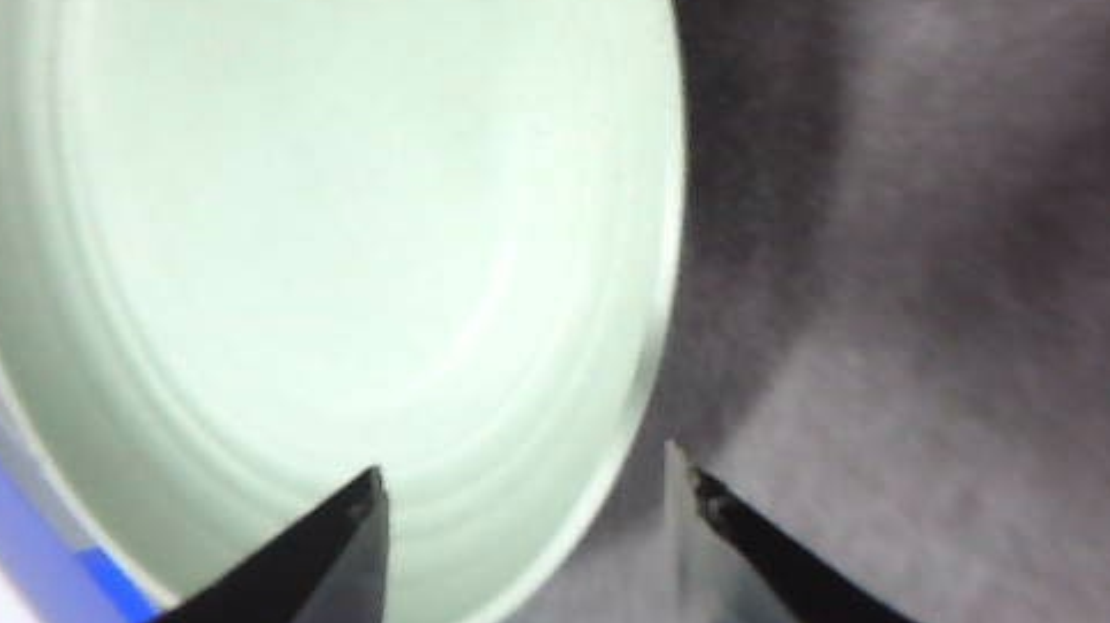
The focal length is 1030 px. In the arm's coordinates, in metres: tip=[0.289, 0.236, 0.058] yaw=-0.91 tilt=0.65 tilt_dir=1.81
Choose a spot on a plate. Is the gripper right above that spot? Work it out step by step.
Plate: pixel (311, 122)
Where the gripper would land: (615, 458)
Gap right in the image: about -0.083 m
Gap up in the image: about 0.049 m
Image right, in the arm's axes = (cos(yaw), sin(yaw)) = (cos(-0.91), sin(-0.91)) = (0.614, -0.790)
Image up, in the arm's axes = (-sin(yaw), cos(yaw)) = (0.790, 0.614)
Move = gap right * image right + gap up * image up = -0.083 * (0.614, -0.790) + 0.049 * (0.790, 0.614) = (-0.012, 0.096) m
New position = tip + move = (0.289, 0.236) + (-0.012, 0.096) = (0.277, 0.332) m
Length of the move = sqrt((-0.012)^2 + 0.096^2) = 0.097 m
Lined up (within 0.02 m)? 0.097 >= 0.02, so no
